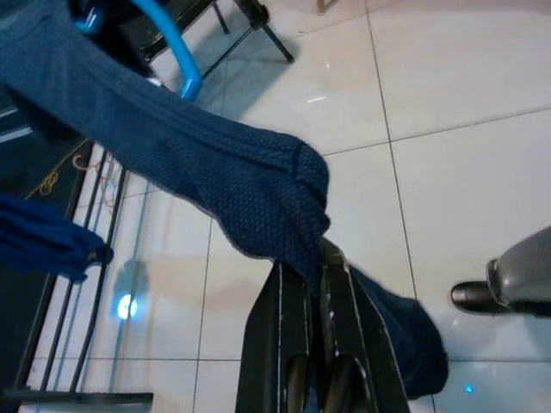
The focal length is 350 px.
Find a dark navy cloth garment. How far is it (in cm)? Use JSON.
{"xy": [39, 240], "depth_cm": 84.5}
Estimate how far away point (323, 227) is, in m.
0.086
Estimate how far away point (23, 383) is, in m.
1.026
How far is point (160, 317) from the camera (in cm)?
95.8
